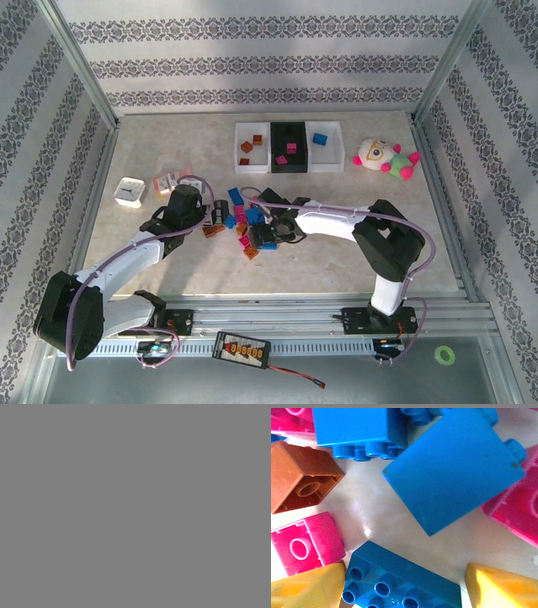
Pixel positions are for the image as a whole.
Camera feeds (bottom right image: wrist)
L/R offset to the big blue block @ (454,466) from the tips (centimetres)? right 1.6 cm
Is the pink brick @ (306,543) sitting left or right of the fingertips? left
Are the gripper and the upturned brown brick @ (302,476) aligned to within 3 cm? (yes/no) no
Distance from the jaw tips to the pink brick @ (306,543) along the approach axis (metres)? 0.007 m
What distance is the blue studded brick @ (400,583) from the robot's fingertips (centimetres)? 0.9 cm
